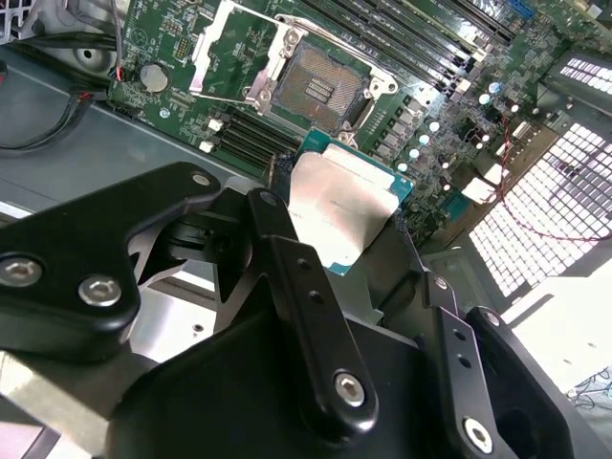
Q1. Looking at this photo, what's the depth of the spot at (184, 15)?
A1. 261 millimetres

Q2. Can you tell me whether the cpu cover at (221, 49) or the spot at (253, 157) is closer to the camera?
A2. The cpu cover at (221, 49)

Q3. Work out how far the spot at (253, 157) is from the cpu cover at (221, 49).
A3. 86 millimetres

Q4. Say how far the spot at (272, 37) is from the spot at (512, 126).
A4. 196 millimetres

Q5. From the spot at (184, 15), how far is the spot at (356, 100)?
A5. 136 millimetres

Q6. Camera-to-spot at (272, 37) range?
A6. 268 millimetres

Q7. How much distance separates the camera from the spot at (32, 142)?
A7. 223 millimetres

